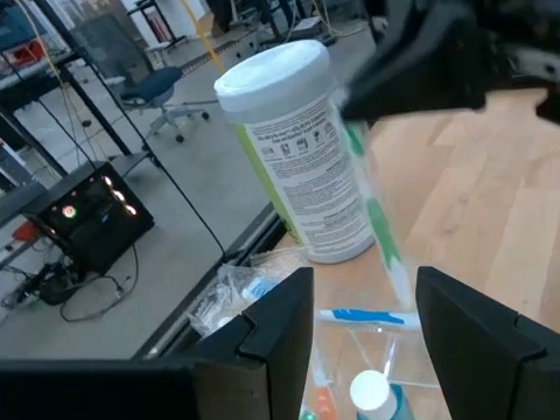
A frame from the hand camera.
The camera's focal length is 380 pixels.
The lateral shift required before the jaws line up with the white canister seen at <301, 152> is 1.4 inches to the left.
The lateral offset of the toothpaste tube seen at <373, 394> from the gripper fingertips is 0.6 inches to the right.
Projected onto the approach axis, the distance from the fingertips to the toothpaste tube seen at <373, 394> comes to 2.5 inches.
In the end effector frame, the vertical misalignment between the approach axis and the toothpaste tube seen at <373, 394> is 4.3 inches down.
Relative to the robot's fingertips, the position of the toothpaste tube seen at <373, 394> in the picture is lower.
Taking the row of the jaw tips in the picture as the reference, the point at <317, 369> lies below it.
